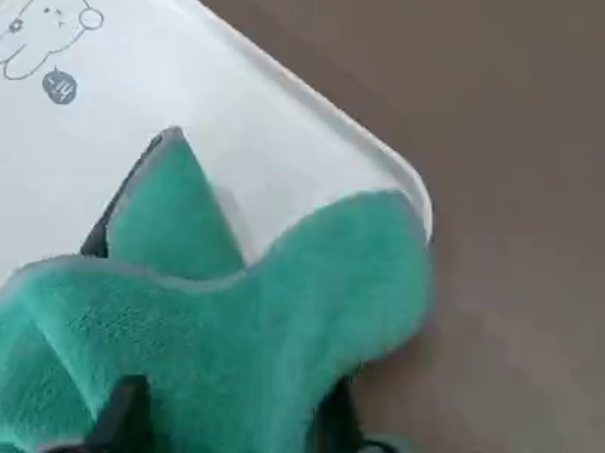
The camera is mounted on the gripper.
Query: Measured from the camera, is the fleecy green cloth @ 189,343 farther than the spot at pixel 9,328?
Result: No
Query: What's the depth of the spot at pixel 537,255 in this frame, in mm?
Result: 212 mm
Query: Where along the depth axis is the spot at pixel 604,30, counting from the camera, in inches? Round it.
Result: 9 in
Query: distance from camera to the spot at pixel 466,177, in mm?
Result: 229 mm
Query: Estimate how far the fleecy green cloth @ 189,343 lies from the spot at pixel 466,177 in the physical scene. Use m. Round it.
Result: 0.13 m
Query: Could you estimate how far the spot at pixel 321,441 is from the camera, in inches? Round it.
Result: 6 in
